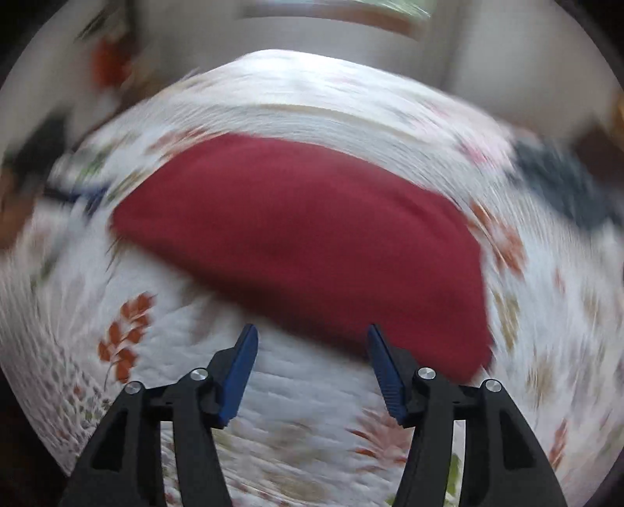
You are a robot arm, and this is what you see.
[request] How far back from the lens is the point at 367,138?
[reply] 0.387 m.
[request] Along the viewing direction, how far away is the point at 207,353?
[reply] 0.164 m.
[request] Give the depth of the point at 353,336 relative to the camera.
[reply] 0.187 m.
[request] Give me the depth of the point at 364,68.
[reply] 0.845 m.
